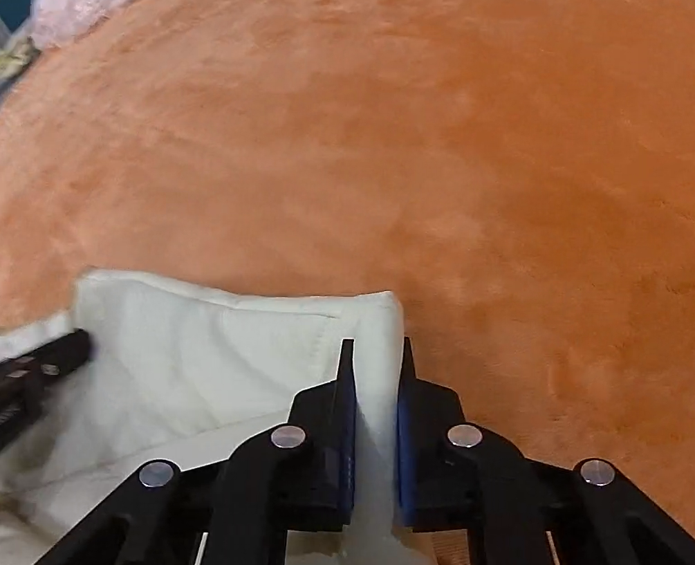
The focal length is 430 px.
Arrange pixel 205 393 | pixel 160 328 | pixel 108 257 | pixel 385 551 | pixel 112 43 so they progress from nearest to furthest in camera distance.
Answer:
pixel 385 551 < pixel 205 393 < pixel 160 328 < pixel 108 257 < pixel 112 43

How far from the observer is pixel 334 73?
0.882 feet

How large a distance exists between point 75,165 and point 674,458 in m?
0.465

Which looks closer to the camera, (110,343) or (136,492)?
(136,492)

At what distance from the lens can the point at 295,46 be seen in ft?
1.017

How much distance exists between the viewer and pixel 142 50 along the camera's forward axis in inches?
18.29

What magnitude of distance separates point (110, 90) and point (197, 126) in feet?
0.805

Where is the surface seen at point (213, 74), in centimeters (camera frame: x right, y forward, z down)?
(-12.1, 33.1, -17.9)

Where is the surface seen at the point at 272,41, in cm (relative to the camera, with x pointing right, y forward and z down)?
(-7.0, 33.2, -21.1)

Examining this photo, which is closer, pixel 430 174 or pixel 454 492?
pixel 454 492

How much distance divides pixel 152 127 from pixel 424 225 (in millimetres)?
261

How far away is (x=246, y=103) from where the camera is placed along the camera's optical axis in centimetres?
28.3

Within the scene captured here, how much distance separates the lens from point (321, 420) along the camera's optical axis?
92mm

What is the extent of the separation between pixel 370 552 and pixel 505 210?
0.141 metres

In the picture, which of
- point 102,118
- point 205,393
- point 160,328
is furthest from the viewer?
point 102,118

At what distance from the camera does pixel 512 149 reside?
0.188 metres

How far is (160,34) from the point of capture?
47.8 centimetres

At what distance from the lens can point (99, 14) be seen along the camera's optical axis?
2.429 feet

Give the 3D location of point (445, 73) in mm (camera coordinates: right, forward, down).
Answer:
(59, 234, -127)

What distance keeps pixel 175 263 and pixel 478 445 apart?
0.188 metres

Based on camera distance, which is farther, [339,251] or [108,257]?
[108,257]

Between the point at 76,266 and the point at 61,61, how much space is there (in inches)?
29.59

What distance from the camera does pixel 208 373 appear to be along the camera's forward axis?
161mm
